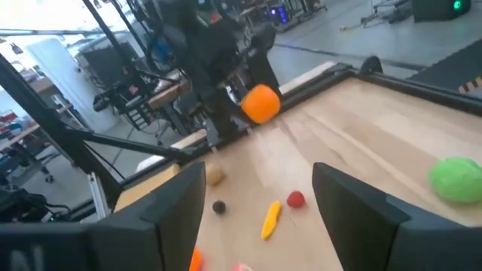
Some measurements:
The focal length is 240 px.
Laterally, the green ball @ (456, 173) lies away from the gripper tips by 22.5 centimeters to the right.
Right now, the orange ball @ (260, 102) is 24.0 centimeters from the gripper tips.
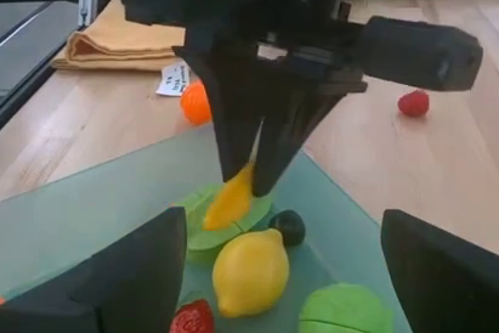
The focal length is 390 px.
Laterally, the red berry @ (413, 102) lies away from the gripper tips by 13.9 centimeters to the right.
Right now, the green ball @ (345, 320) is 10.1 centimeters from the gripper tips.
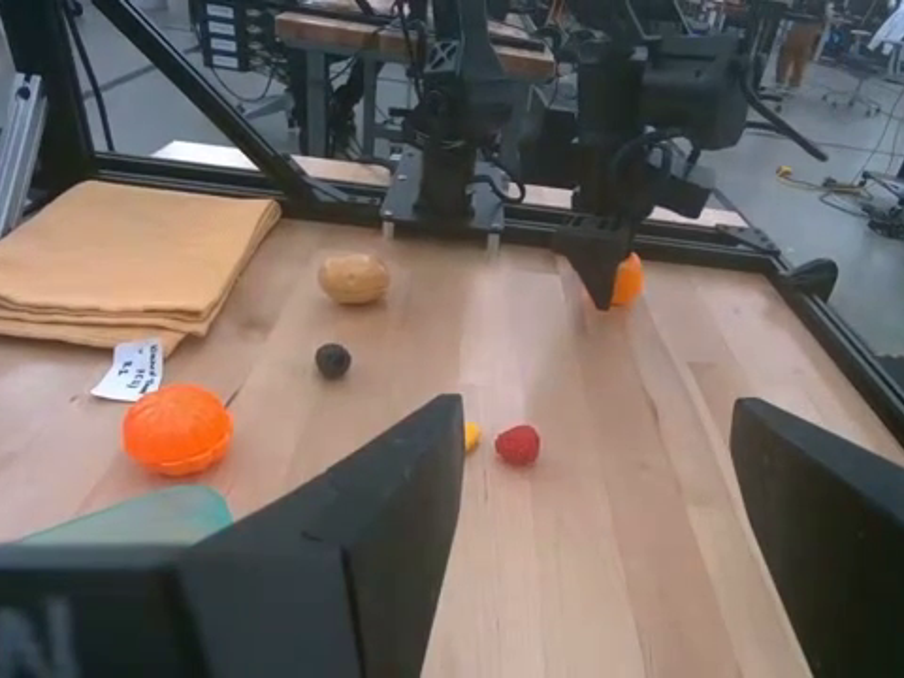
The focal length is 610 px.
Laterally, the orange toy fruit @ (177, 430) lies away from the gripper tips by 19.9 centimeters to the left.
Right now, the green ball is 33.8 centimeters from the gripper tips.
